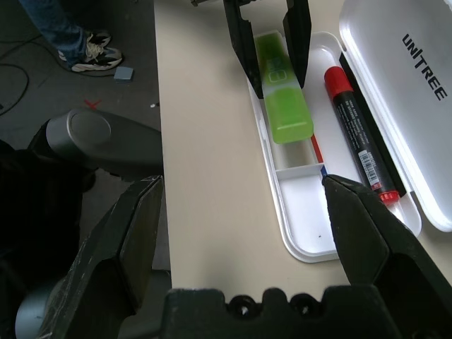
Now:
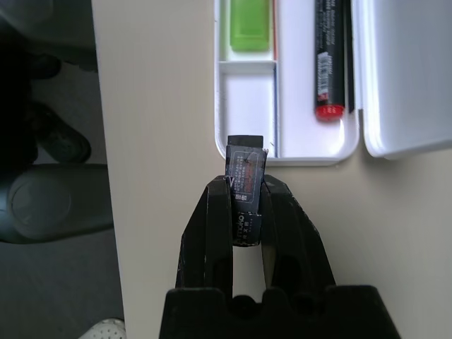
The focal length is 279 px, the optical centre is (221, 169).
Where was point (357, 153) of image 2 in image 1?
[421, 234]
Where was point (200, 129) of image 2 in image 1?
[265, 228]
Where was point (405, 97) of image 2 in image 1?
out of view
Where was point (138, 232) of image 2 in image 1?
hidden
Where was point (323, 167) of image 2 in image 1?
hidden
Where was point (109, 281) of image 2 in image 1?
out of view
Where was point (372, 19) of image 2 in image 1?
[394, 121]
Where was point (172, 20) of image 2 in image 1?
[227, 142]
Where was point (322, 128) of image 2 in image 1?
hidden
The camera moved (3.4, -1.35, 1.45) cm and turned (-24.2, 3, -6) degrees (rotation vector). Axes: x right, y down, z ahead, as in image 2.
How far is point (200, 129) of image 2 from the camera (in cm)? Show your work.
In image 1: (265, 228)
Lens distortion: small
With the camera's turn undone = (265, 228) rotated by (24.2, -3, 6) degrees = (250, 112)
Parallax in x = 250 - 200 = 50 px
Pixels from centre = 250 - 221 = 29 px
Depth = (focal length * move right - pixels from centre * move ahead) / parallax = (279 * 3.4 - 29 * 1.45) / 50 = (948.6 - 42.05) / 50 = 906.55 / 50 = 18.1 cm
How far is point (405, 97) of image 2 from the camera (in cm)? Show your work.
In image 1: out of view, so can't triangulate
Depth ~ 14.1 cm
